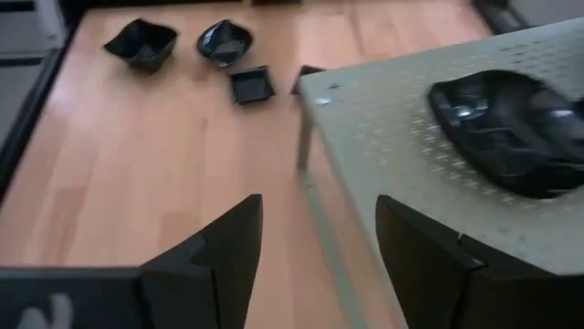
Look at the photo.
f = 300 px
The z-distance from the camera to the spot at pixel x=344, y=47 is 19 inches.
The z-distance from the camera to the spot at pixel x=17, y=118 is 16 inches.
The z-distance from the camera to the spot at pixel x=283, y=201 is 14 inches.
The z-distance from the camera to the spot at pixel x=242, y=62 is 18 inches.
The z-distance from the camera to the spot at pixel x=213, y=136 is 15 inches.
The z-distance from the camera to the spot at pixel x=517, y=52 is 10 inches.
